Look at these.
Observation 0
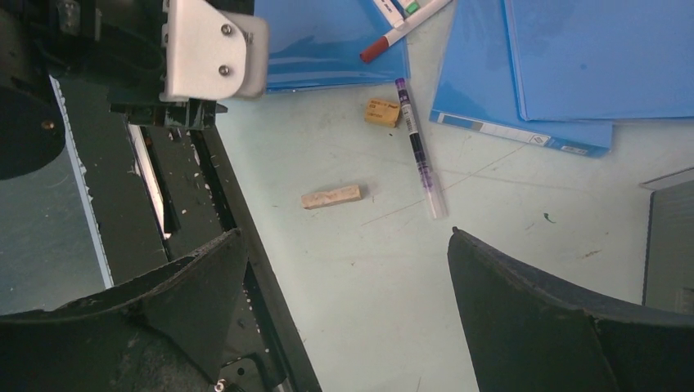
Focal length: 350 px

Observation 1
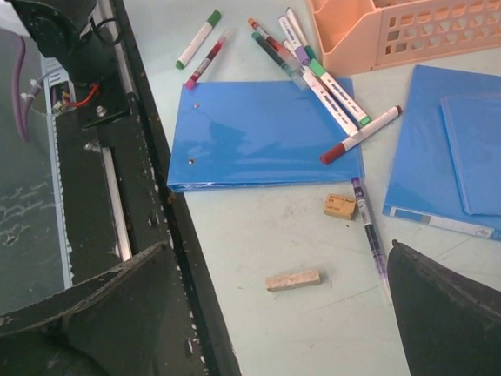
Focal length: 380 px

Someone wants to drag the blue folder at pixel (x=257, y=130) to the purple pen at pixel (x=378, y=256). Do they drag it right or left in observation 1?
right
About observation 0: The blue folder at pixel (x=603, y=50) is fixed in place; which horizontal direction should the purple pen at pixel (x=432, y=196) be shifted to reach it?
right
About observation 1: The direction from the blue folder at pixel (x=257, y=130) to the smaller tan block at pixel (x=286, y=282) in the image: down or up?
down
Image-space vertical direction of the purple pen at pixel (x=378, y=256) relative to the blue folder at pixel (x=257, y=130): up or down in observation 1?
down
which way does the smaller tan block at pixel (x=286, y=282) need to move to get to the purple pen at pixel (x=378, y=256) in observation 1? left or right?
right
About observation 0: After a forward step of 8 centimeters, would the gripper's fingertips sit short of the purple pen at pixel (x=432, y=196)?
yes
